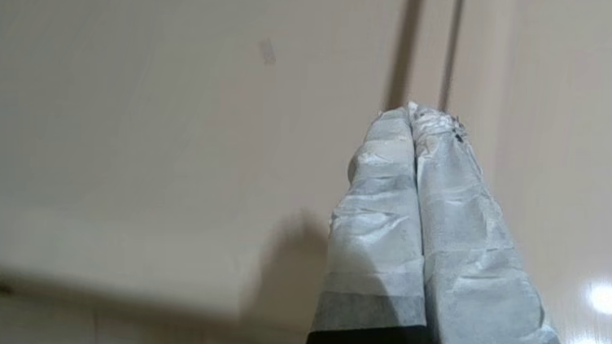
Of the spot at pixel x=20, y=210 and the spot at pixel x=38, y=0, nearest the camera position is the spot at pixel x=20, y=210.
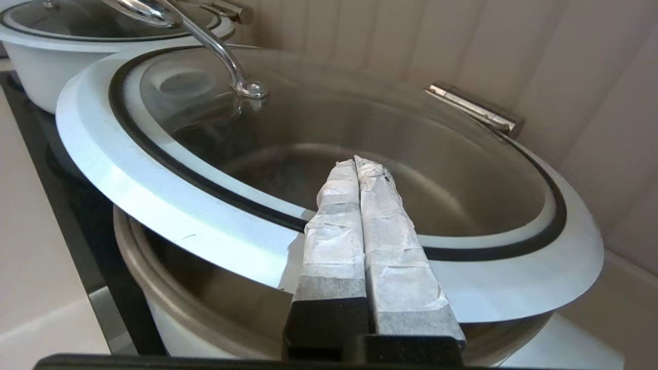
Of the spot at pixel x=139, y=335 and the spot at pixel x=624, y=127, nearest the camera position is the spot at pixel x=139, y=335.
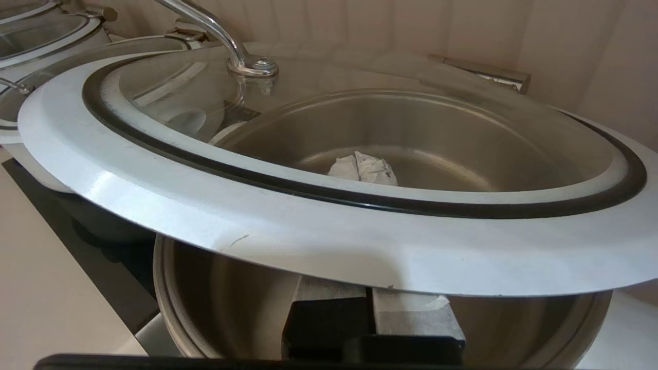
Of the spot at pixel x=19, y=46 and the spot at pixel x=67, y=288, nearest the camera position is the spot at pixel x=67, y=288.
